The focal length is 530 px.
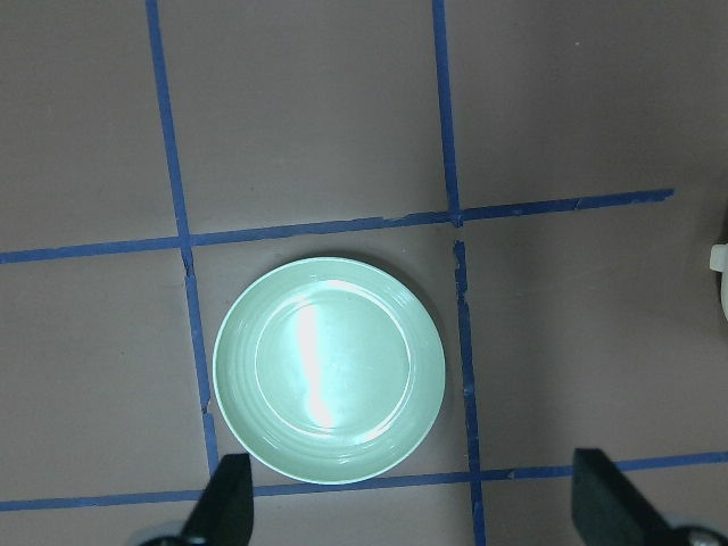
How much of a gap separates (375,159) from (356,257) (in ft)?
0.287

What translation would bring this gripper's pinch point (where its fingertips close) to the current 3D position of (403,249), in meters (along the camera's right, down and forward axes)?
(0.019, -0.078, 0.307)

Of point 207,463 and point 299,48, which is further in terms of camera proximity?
point 207,463

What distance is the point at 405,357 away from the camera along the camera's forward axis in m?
0.476

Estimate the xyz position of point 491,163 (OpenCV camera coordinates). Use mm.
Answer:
(106, -94, 455)

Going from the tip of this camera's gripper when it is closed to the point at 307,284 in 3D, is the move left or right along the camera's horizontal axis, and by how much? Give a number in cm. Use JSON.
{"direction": "left", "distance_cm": 6.7}

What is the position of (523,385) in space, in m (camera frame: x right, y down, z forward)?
(0.141, 0.103, 0.478)

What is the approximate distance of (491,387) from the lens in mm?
480

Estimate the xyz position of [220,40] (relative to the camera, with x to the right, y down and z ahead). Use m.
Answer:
(-0.128, -0.199, 0.451)

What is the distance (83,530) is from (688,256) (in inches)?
24.51

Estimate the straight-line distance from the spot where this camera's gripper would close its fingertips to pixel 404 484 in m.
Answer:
0.364

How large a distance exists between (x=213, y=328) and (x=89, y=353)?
12.1 centimetres

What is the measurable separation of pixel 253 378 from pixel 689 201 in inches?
16.33

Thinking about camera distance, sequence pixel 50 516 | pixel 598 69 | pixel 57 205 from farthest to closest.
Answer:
pixel 50 516
pixel 57 205
pixel 598 69

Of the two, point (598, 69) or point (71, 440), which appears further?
point (71, 440)

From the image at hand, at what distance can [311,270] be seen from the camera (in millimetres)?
465

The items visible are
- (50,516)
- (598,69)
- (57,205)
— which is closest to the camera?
(598,69)

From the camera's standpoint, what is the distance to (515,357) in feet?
1.560

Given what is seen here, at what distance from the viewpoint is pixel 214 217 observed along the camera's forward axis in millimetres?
471

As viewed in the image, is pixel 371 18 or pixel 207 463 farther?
pixel 207 463

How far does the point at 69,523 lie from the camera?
514 mm

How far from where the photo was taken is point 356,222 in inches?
18.34

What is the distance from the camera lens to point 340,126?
456 mm

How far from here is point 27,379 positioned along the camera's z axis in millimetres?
497

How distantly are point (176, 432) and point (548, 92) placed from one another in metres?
0.455

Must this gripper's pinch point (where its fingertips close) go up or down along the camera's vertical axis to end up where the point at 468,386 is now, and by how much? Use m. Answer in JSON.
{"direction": "down", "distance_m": 0.046}

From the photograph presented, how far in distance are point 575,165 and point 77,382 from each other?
1.621ft
